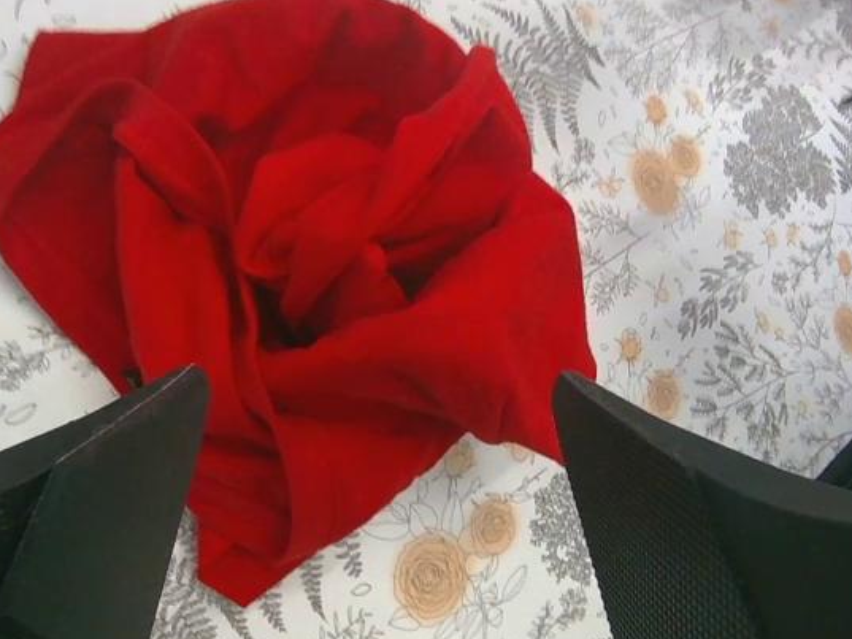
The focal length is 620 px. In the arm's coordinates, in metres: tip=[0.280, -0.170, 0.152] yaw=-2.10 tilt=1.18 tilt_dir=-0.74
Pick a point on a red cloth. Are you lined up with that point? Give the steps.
Red cloth: at (278, 191)
Going straight down, the gripper lands at: (295, 404)
Error right in the picture: about -0.012 m
Error up in the picture: about 0.068 m
Picture right, in the arm's axes = (cos(yaw), sin(yaw)) = (cos(-2.10), sin(-2.10)) = (-0.505, -0.863)
Picture up, in the arm's axes = (-sin(yaw), cos(yaw)) = (0.863, -0.505)
Move = error right * picture right + error up * picture up = -0.012 * (-0.505, -0.863) + 0.068 * (0.863, -0.505) = (0.065, -0.024) m
Target = tip + move = (0.280, -0.170) + (0.065, -0.024) = (0.345, -0.194) m
Distance to move = sqrt(0.065^2 + (-0.024)^2) = 0.069 m
Lined up (within 0.02 m)? 0.069 >= 0.02, so no
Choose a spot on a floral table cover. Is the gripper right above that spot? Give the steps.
Floral table cover: at (736, 202)
Going straight down, the gripper lands at: (295, 404)
Error right in the picture: about 0.351 m
Error up in the picture: about 0.168 m
Picture right, in the arm's axes = (cos(yaw), sin(yaw)) = (cos(-2.10), sin(-2.10)) = (-0.505, -0.863)
Picture up, in the arm's axes = (-sin(yaw), cos(yaw)) = (0.863, -0.505)
Move = error right * picture right + error up * picture up = 0.351 * (-0.505, -0.863) + 0.168 * (0.863, -0.505) = (-0.032, -0.388) m
Target = tip + move = (0.280, -0.170) + (-0.032, -0.388) = (0.248, -0.558) m
Distance to move = sqrt((-0.032)^2 + (-0.388)^2) = 0.389 m
Lined up (within 0.02 m)? 0.389 >= 0.02, so no
